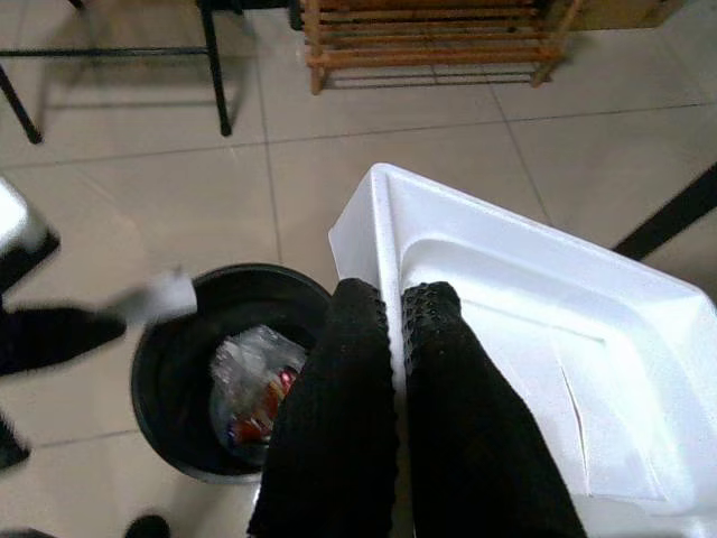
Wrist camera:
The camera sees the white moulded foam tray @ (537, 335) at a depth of 17 cm.
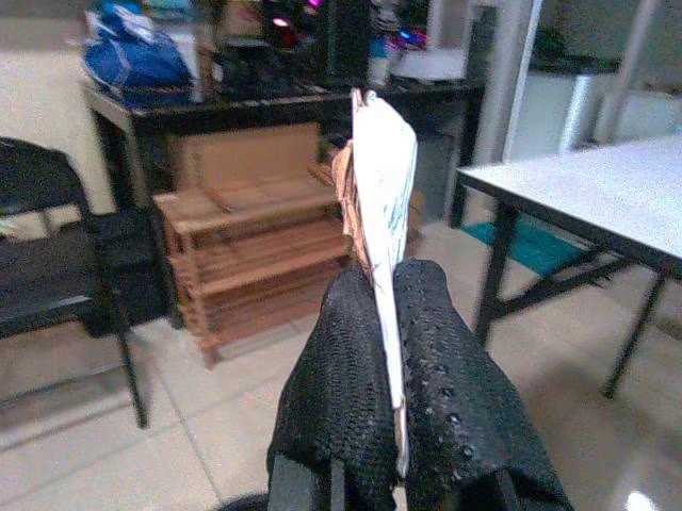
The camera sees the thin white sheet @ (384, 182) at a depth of 9 cm.
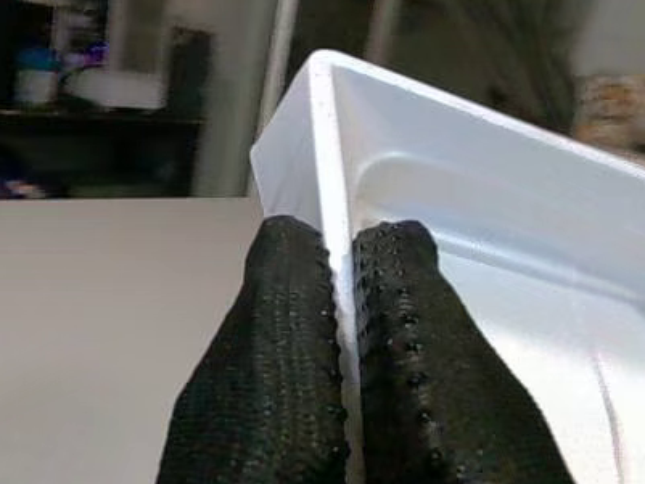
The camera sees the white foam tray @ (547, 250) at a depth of 19 cm.
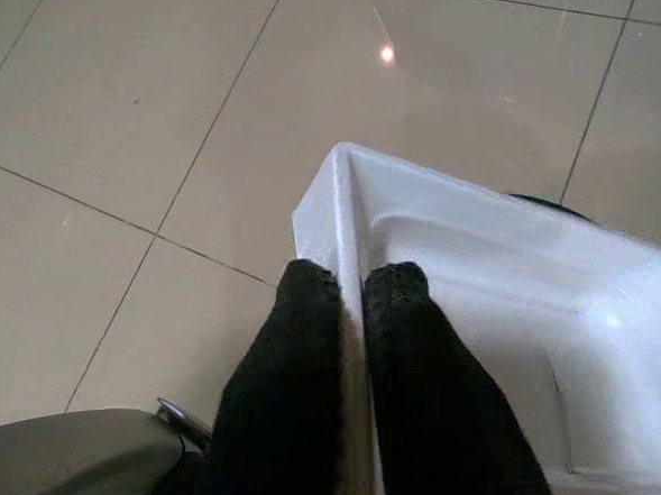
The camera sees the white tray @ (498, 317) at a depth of 19 cm.
